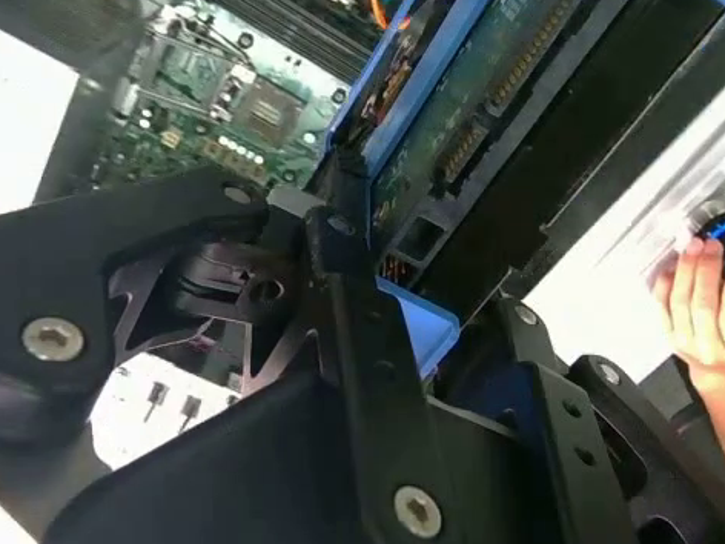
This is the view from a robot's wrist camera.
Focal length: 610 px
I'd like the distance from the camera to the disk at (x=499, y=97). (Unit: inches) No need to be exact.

About 4 inches from the camera.

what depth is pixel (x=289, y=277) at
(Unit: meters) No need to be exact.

About 0.11 meters.

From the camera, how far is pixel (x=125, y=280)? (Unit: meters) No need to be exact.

Depth: 0.09 meters.

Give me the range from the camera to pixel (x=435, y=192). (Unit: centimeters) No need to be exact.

Somewhere near 11 centimeters.

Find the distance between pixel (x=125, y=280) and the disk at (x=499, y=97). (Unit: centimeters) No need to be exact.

approx 7 centimeters

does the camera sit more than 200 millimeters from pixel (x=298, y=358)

no

